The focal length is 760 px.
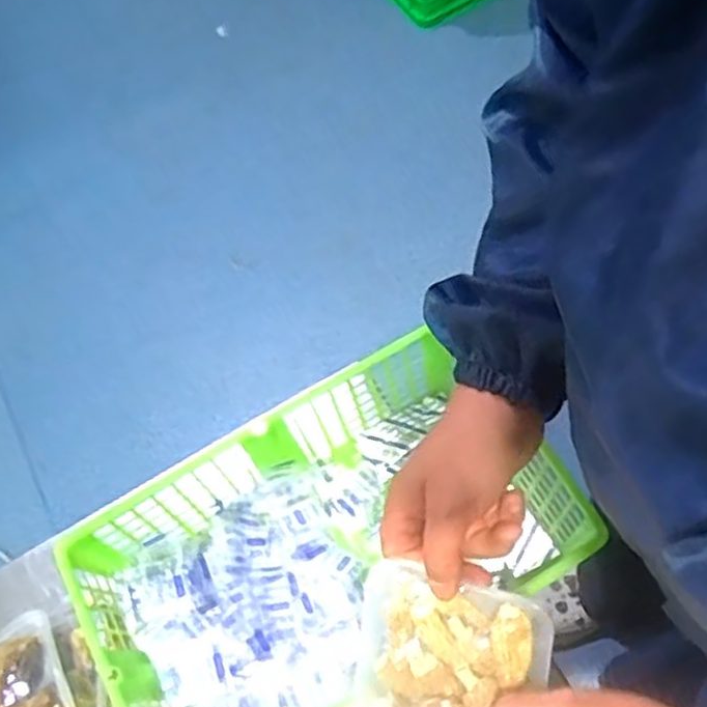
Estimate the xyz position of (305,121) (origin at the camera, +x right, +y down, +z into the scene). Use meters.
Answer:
(-0.111, -0.543, 1.807)

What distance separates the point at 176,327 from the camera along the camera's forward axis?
1.589 m

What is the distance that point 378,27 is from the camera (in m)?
1.910

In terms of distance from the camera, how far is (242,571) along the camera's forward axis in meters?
0.593

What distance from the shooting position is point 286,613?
578 mm

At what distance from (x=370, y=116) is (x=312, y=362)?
64.5 cm

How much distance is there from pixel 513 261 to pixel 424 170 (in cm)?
133.8

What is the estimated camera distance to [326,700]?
54.5cm

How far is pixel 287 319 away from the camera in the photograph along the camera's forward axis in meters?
1.575

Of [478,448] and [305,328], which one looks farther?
[305,328]

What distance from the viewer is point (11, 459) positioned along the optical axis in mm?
1570

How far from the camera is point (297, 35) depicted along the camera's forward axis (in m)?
1.923

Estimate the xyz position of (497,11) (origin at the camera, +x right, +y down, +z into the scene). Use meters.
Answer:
(0.349, -0.827, 1.842)

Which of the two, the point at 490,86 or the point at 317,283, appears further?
the point at 490,86

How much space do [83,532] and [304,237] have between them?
115.8 cm

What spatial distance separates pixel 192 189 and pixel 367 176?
404mm

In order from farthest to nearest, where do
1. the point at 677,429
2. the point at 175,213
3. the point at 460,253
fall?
the point at 175,213 → the point at 460,253 → the point at 677,429

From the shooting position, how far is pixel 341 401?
2.176 feet

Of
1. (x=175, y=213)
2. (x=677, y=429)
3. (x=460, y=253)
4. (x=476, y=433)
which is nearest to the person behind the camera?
(x=677, y=429)

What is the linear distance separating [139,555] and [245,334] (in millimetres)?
993

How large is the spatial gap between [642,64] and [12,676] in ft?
1.791

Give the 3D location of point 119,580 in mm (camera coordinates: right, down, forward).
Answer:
(-174, 169, 574)

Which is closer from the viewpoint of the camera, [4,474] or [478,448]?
[478,448]
